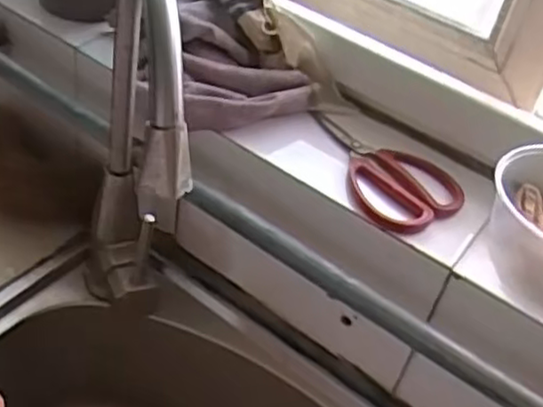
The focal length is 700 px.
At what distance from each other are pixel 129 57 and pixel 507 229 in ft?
1.001

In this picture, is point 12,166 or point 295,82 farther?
point 12,166

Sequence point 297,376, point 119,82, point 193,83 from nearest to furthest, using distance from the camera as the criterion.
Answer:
point 119,82 < point 193,83 < point 297,376

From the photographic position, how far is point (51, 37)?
0.674m

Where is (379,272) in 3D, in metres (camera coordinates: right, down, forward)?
(0.087, 0.054, 0.568)

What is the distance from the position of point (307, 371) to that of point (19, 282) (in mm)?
283

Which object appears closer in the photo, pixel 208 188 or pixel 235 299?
pixel 208 188

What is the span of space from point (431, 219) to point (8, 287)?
0.390m

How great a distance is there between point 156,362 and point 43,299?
0.129 metres

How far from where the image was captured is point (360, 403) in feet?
2.072

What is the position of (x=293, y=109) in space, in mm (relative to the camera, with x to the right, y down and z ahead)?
(20, -84, 623)

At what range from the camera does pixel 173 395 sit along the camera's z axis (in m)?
0.724

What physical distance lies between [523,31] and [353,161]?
0.568 feet

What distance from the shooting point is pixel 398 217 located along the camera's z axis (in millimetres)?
541

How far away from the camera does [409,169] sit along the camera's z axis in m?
0.587

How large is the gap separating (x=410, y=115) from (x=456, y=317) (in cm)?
19.6

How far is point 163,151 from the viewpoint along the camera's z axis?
0.363m

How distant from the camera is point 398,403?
24.38 inches

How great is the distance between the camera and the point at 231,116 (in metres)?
0.586

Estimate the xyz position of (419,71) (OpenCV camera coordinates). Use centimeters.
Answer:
(12.8, -11.5, 60.5)

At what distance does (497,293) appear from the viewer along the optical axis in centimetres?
51.5

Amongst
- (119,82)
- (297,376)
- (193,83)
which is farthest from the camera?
(297,376)

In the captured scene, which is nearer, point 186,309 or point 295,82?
point 295,82
